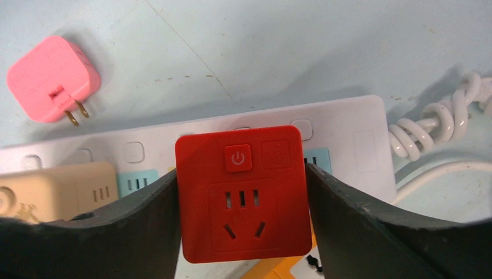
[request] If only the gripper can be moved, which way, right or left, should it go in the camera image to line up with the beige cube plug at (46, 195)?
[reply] left
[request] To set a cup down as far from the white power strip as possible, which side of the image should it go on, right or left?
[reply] left
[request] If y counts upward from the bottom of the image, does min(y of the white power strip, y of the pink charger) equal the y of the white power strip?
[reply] yes
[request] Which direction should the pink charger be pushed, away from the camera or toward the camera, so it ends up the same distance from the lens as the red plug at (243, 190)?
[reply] toward the camera
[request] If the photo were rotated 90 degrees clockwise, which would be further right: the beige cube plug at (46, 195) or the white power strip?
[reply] the white power strip
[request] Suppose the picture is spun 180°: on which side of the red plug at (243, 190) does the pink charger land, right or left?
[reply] right
